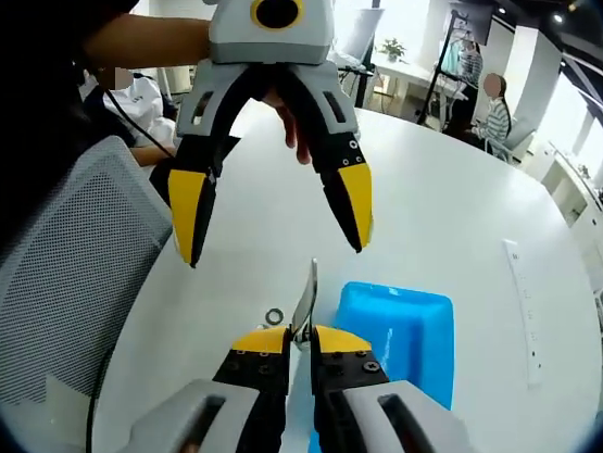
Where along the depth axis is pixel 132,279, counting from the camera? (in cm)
24.0 centimeters.
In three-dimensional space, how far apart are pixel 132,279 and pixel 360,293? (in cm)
28.4 centimeters.
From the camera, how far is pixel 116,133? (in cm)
57.5 centimeters.
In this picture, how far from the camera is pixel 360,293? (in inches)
8.2 inches.
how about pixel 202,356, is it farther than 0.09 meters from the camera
Yes.
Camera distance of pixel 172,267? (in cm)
25.1 centimeters.
